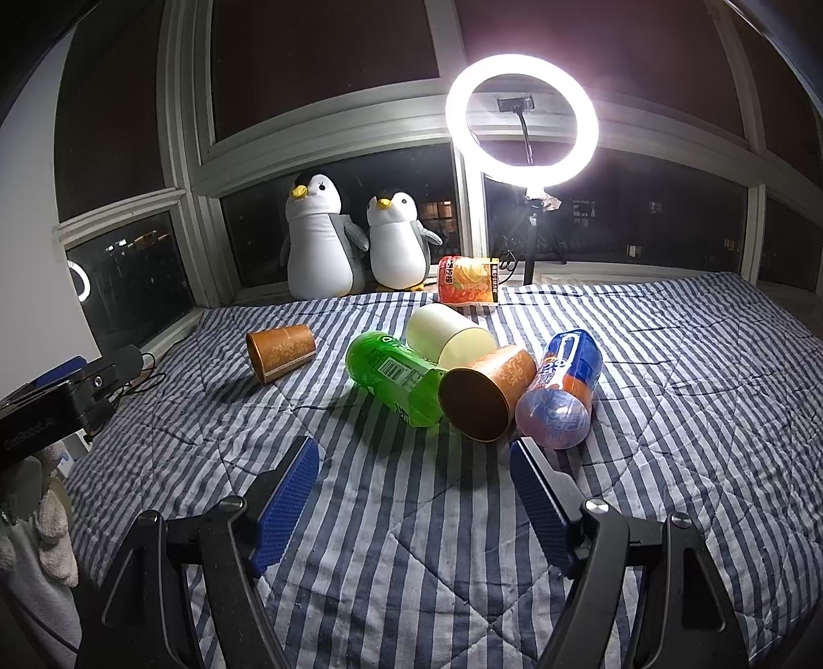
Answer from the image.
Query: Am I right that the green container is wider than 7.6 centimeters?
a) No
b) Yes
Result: a)
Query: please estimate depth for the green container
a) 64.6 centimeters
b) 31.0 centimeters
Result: b)
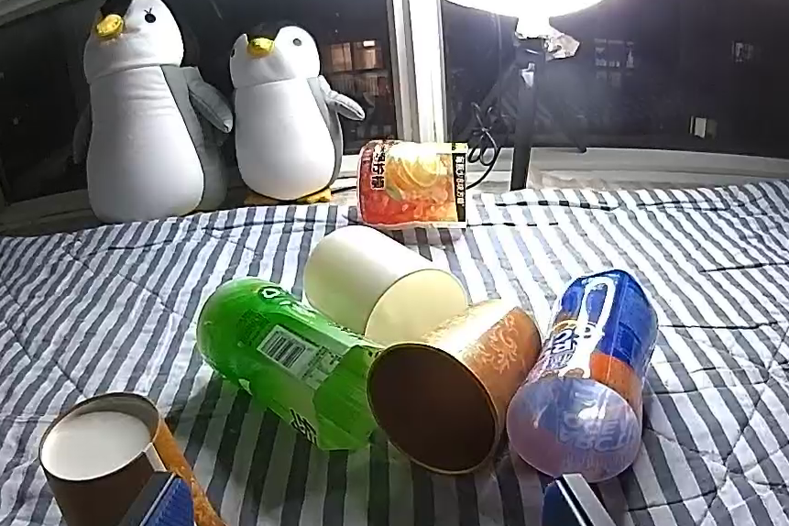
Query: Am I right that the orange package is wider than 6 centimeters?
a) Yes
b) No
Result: a)
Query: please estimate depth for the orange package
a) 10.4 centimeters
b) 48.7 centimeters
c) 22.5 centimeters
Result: b)
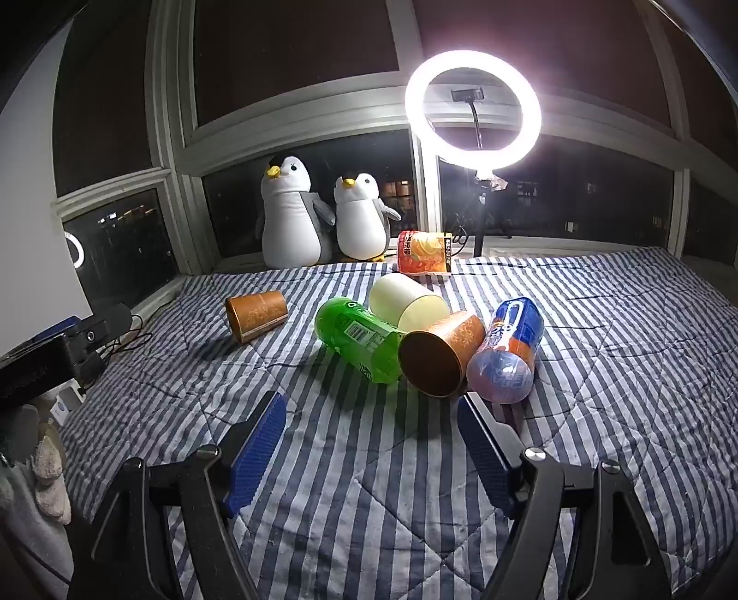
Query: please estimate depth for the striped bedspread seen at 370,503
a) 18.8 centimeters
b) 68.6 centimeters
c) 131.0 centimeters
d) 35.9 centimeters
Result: a)
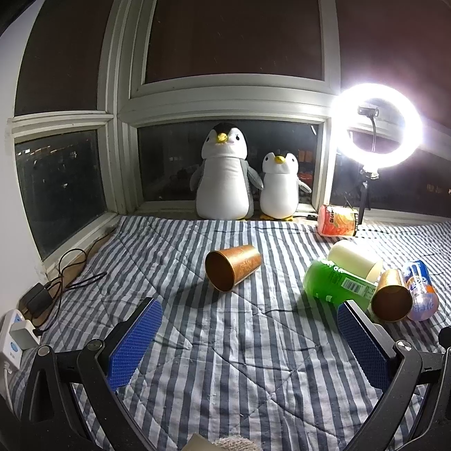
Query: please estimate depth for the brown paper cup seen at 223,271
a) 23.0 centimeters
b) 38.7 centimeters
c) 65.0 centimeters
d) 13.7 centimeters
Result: b)
